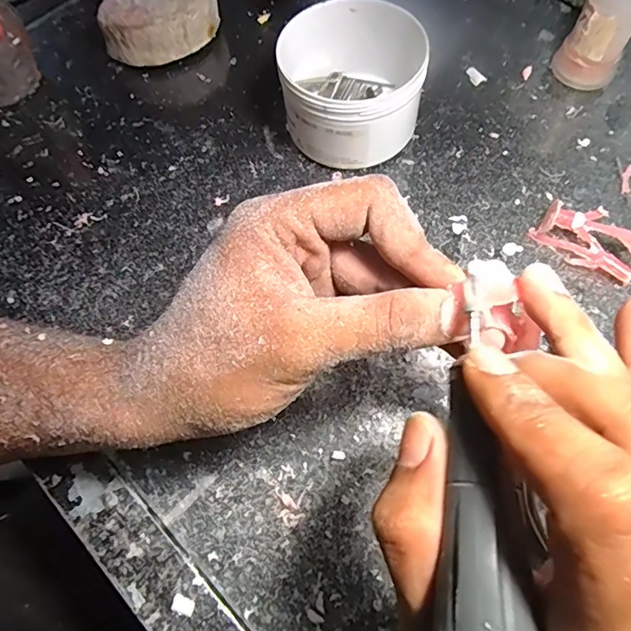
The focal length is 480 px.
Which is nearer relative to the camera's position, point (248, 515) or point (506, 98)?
point (248, 515)

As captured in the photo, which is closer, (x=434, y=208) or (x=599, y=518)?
(x=599, y=518)

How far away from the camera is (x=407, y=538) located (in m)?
0.130

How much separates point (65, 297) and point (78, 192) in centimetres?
8.0

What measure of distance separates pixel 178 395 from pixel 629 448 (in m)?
0.136

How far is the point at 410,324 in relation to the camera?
155 millimetres

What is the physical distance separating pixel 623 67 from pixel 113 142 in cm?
37.9

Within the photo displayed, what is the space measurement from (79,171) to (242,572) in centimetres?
28.1

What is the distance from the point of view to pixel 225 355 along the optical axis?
0.533 feet

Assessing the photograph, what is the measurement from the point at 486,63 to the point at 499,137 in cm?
7.2

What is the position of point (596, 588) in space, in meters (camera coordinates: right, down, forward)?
(0.057, 0.056, 0.099)

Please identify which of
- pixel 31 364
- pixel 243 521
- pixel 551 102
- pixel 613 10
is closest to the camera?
pixel 31 364

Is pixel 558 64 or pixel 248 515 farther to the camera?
pixel 558 64

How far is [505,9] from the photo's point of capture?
385 mm

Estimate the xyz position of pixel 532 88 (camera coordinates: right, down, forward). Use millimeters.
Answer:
(160, -167, 345)

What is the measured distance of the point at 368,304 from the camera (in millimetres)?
158

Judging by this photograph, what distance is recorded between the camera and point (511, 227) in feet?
0.982

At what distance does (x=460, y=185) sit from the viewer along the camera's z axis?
0.314 meters

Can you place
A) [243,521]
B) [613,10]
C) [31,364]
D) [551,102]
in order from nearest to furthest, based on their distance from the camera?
[31,364] < [243,521] < [613,10] < [551,102]

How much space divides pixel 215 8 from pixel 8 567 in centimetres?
51.2

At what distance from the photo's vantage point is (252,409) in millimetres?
167

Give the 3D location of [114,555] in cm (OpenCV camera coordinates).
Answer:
(-10.0, 11.9, 24.3)

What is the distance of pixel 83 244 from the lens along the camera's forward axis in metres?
0.313
